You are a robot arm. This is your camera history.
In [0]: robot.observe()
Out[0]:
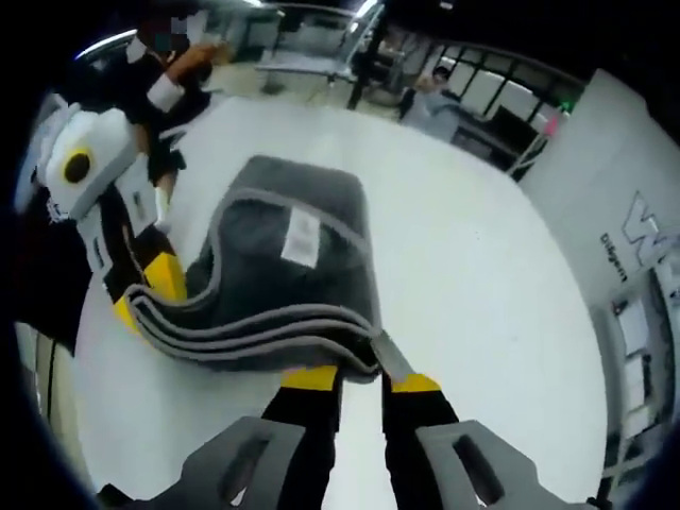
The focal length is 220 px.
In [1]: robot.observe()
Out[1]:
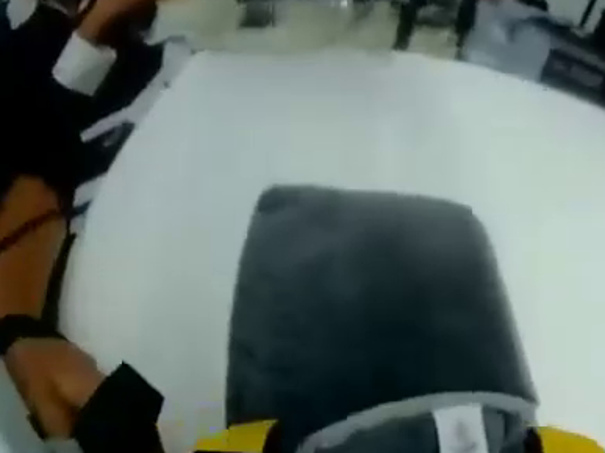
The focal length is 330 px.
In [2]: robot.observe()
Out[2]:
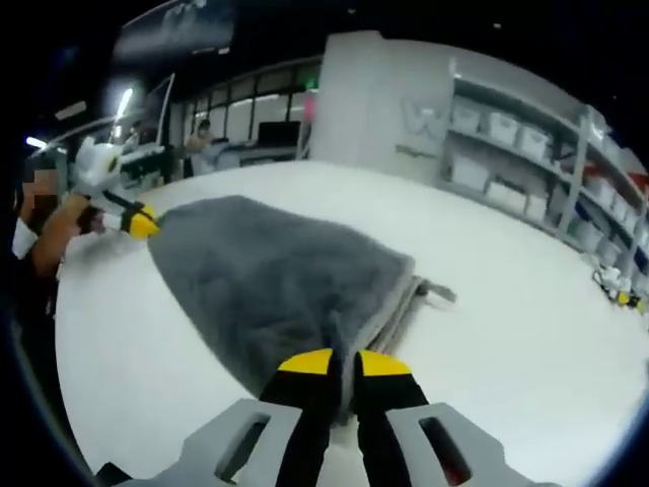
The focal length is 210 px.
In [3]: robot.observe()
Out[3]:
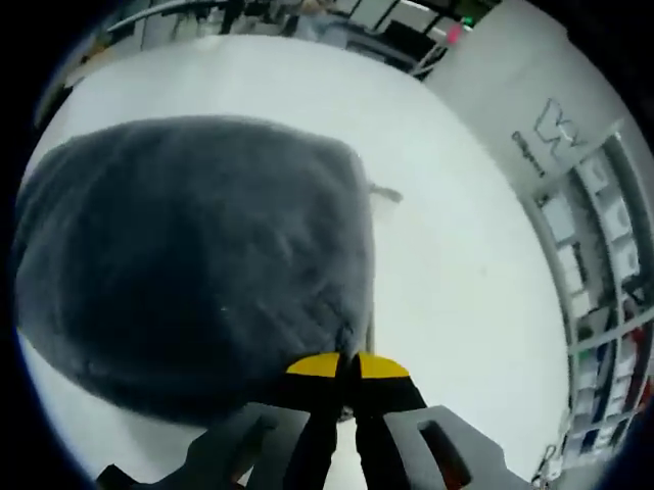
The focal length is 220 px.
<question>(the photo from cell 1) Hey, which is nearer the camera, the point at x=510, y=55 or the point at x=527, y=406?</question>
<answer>the point at x=527, y=406</answer>
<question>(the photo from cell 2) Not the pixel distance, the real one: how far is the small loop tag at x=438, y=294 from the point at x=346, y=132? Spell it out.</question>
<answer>two thousand eight hundred twenty millimetres</answer>
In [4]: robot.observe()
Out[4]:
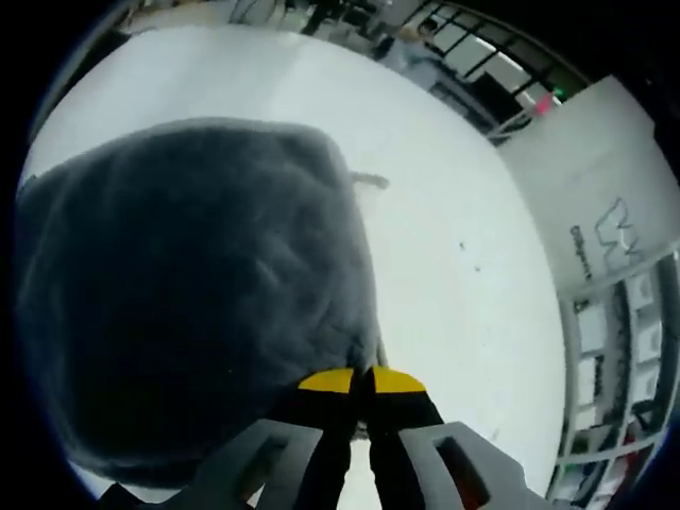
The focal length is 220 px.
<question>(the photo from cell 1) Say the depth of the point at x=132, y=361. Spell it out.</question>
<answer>two hundred two millimetres</answer>
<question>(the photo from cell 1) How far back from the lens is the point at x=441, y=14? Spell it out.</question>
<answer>two thousand nine hundred seventy-nine millimetres</answer>
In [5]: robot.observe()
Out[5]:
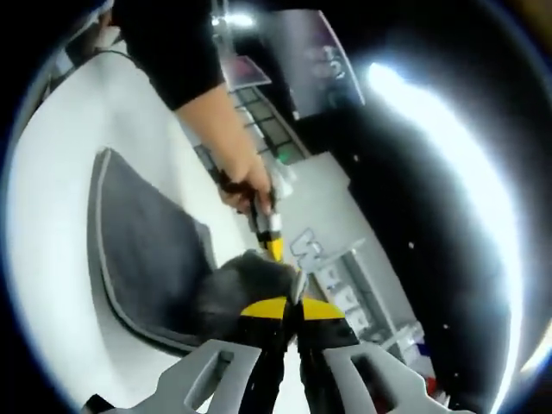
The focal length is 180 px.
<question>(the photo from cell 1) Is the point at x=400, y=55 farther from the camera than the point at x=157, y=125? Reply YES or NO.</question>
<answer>YES</answer>
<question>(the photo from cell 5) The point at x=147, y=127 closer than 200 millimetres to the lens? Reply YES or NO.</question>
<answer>NO</answer>
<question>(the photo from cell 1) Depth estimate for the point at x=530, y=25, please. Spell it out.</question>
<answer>one thousand four hundred ninety-three millimetres</answer>
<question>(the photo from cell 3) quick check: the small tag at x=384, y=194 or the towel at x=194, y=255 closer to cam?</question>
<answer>the towel</answer>
